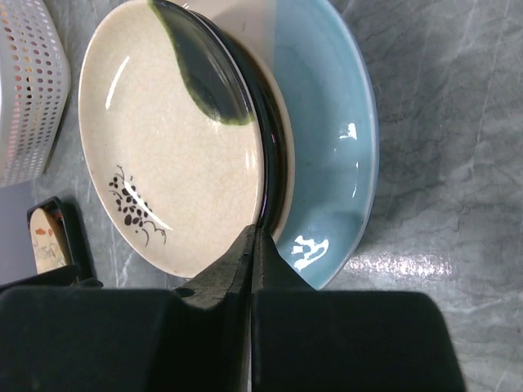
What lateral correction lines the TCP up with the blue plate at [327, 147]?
34 millimeters right

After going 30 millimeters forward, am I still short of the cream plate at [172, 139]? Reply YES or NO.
YES

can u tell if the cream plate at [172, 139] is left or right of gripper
Left

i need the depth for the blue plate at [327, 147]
About 155 millimeters

